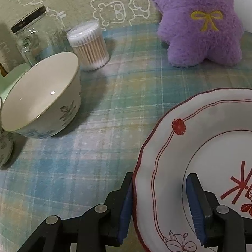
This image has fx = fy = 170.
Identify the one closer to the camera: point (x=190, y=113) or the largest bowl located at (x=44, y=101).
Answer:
Point (x=190, y=113).
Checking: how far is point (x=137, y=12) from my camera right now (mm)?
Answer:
299 mm.
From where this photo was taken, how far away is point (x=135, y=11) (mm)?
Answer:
297 mm.
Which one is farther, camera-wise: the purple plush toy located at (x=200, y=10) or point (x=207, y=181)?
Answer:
The purple plush toy located at (x=200, y=10).
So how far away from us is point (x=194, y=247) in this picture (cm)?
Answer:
8.1 cm.
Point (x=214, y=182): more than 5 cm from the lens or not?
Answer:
Yes.
